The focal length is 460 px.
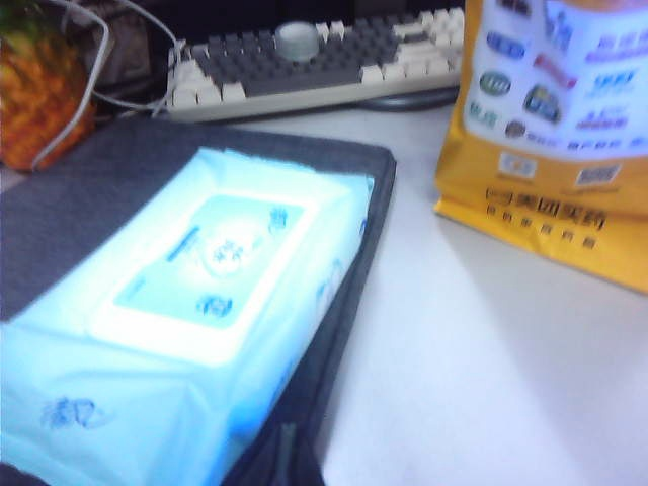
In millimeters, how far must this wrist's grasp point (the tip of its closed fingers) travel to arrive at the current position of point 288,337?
98

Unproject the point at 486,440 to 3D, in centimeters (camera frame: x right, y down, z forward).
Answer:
(7.2, 9.3, 21.7)

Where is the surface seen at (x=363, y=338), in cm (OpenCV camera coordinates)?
(1.8, 5.5, 26.5)

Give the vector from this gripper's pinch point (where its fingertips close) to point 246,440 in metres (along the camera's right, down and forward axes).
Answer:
(-0.022, 0.033, 0.071)

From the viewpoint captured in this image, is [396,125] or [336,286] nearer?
[336,286]

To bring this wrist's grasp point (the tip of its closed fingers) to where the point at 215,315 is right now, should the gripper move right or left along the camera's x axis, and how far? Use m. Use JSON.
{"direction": "left", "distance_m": 0.040}

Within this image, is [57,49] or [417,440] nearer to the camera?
[417,440]

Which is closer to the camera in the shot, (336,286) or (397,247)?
(336,286)

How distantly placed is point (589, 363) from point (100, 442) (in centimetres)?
23.4

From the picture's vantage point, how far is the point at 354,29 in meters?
0.533

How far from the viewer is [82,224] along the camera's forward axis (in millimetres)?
312

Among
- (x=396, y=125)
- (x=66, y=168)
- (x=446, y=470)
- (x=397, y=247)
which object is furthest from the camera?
(x=396, y=125)

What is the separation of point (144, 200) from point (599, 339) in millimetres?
308

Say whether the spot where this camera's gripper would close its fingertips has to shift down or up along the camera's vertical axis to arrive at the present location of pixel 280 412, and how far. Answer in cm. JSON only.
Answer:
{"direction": "down", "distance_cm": 4.1}

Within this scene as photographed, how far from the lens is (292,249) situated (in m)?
0.225

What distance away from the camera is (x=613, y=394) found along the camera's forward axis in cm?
23.2

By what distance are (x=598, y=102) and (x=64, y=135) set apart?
1.274 feet

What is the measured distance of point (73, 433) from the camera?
159 millimetres

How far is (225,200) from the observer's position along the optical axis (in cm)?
25.8

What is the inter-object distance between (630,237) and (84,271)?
313 mm

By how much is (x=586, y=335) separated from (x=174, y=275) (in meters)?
0.225

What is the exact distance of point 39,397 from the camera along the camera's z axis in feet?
0.546

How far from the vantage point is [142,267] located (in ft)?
0.715

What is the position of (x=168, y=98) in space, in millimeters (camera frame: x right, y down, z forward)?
(-162, -144, 457)

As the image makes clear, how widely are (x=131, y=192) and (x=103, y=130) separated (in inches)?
4.53

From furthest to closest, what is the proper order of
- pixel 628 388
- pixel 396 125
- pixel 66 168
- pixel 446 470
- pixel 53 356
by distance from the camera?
pixel 396 125 > pixel 66 168 > pixel 628 388 > pixel 446 470 > pixel 53 356

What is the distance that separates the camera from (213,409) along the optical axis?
0.536ft
